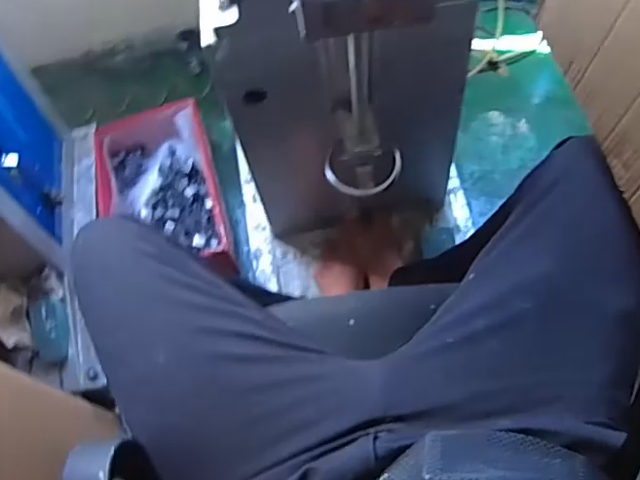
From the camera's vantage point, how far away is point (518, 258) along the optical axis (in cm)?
55.1

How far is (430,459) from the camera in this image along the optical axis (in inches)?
15.84

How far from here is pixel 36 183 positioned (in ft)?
3.36

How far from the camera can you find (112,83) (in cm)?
149.9

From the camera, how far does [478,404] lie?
0.49 m

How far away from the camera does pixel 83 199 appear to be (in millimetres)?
1255

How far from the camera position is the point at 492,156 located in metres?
1.33
